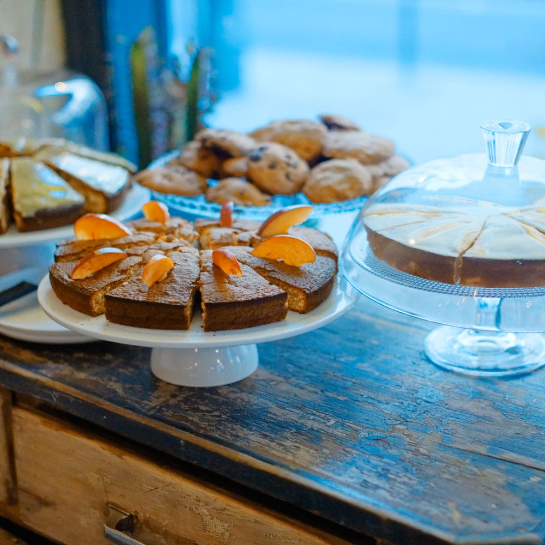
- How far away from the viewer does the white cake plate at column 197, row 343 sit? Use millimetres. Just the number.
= 853
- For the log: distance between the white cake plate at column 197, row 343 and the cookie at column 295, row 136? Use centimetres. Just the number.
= 50.1
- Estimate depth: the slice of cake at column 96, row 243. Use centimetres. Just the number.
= 98.1
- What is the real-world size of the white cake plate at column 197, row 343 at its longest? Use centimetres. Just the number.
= 26.4
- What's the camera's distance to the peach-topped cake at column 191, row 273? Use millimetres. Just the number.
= 923
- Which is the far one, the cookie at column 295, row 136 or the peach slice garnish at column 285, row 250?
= cookie
